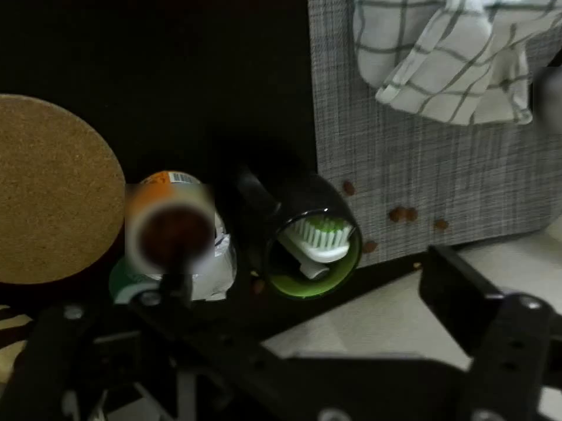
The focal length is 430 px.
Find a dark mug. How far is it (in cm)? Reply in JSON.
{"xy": [284, 195], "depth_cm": 35.2}
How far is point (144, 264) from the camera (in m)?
0.38
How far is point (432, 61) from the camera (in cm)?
34.0
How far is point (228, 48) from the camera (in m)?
0.37
